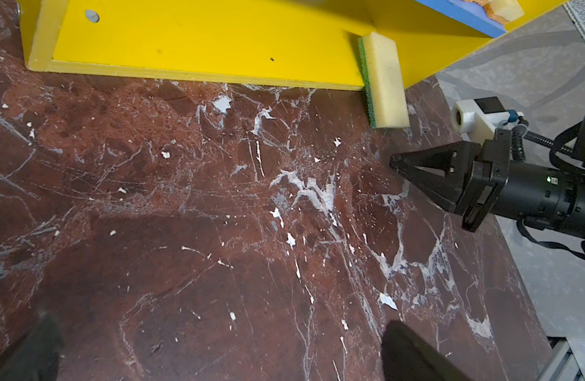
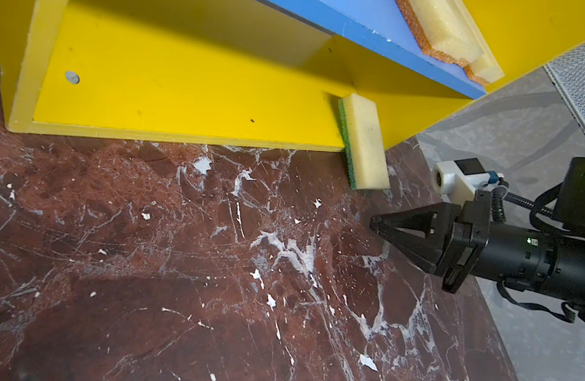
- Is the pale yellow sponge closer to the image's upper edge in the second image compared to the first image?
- No
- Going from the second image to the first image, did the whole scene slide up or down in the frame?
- Up
